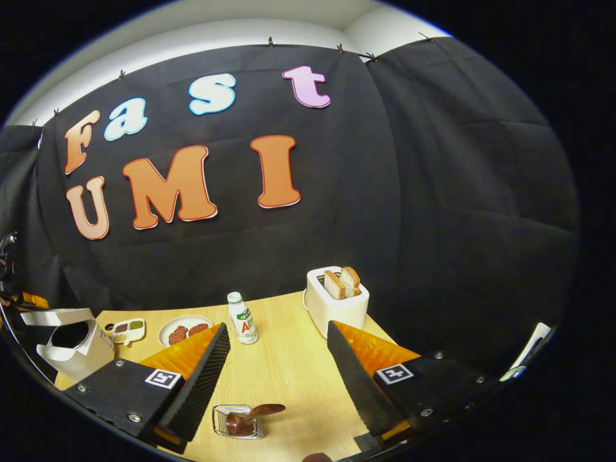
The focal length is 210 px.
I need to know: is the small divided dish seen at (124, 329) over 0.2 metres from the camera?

Yes.

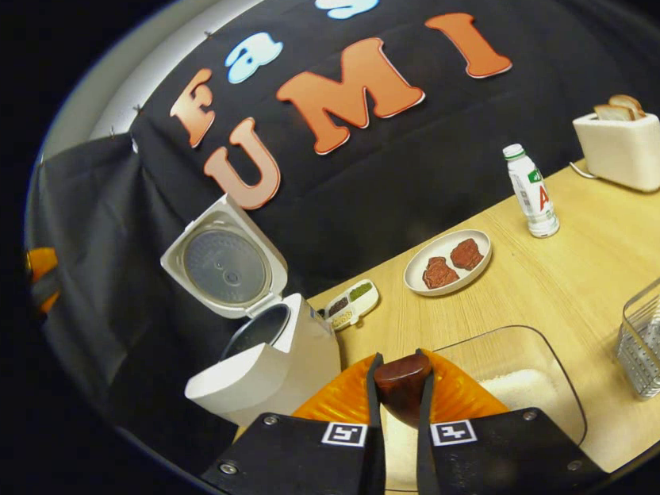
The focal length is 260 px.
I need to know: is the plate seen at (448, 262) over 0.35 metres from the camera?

Yes.

